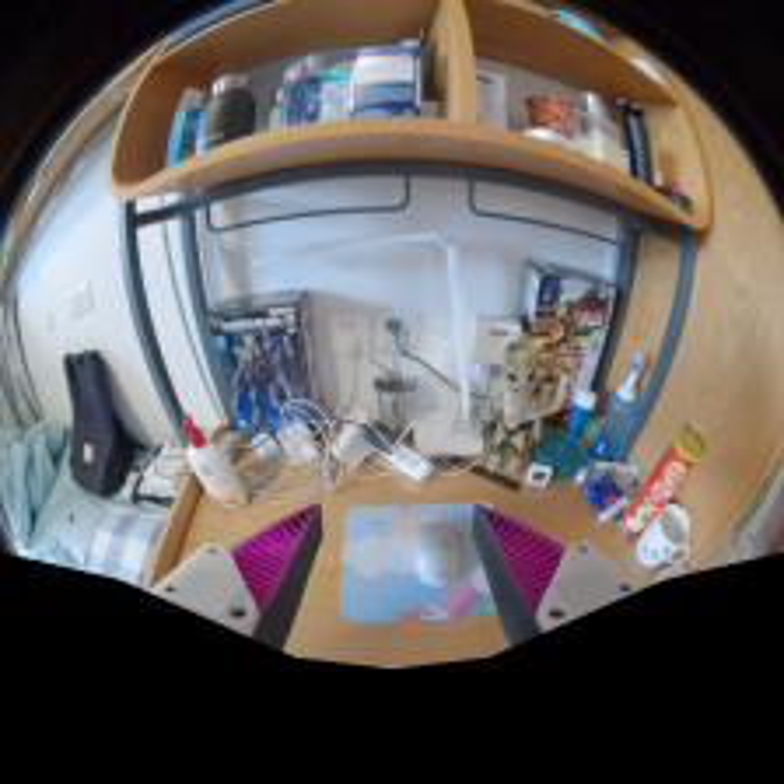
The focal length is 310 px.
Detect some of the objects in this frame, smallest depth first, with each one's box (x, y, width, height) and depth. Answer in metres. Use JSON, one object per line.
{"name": "white computer mouse", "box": [413, 522, 45, 66], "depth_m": 0.389}
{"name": "blue mouse pad", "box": [340, 500, 154, 123], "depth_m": 0.390}
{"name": "white bottle with red cap", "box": [182, 413, 66, 95], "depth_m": 0.422}
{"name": "blue snack package", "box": [581, 472, 49, 50], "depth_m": 0.454}
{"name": "white power strip", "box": [382, 444, 52, 36], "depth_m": 0.539}
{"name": "blue robot figure", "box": [231, 329, 63, 105], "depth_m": 0.546}

